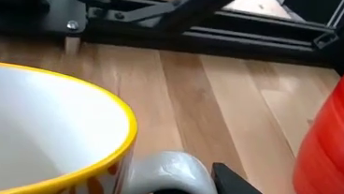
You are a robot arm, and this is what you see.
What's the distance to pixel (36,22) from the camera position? 25.3 centimetres
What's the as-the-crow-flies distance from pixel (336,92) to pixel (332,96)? 0.5 centimetres
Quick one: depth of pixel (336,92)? 18.0 centimetres
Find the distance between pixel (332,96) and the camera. 18.4 centimetres
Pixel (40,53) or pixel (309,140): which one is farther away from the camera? pixel (40,53)
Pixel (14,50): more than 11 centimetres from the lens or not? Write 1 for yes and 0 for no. 1
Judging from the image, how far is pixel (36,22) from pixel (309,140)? 22.6 centimetres
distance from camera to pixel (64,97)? 12.4 centimetres
